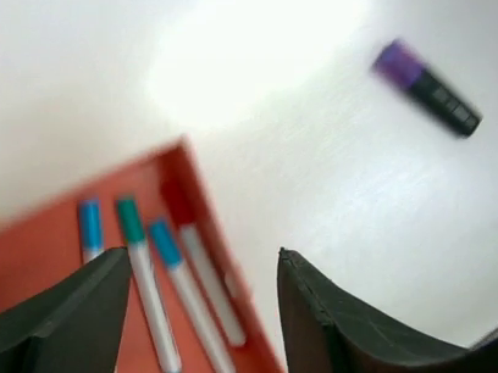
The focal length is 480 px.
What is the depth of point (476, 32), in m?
0.40
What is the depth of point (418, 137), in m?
0.40
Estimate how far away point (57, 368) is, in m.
0.09
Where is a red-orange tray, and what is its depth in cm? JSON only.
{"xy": [3, 287], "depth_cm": 27.9}
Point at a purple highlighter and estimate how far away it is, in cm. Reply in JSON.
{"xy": [426, 90], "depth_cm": 38.5}
